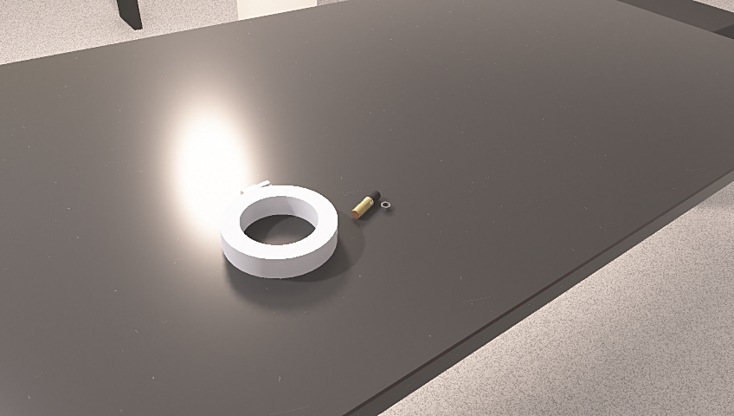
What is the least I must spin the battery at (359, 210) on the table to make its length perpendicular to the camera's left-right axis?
29 degrees
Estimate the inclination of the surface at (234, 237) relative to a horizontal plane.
0 degrees
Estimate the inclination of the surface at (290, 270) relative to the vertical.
0 degrees
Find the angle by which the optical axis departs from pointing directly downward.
52 degrees
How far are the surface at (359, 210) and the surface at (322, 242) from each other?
7.8 centimeters
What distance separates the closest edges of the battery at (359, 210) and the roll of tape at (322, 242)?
2.3 centimeters
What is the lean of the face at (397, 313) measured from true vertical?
90 degrees
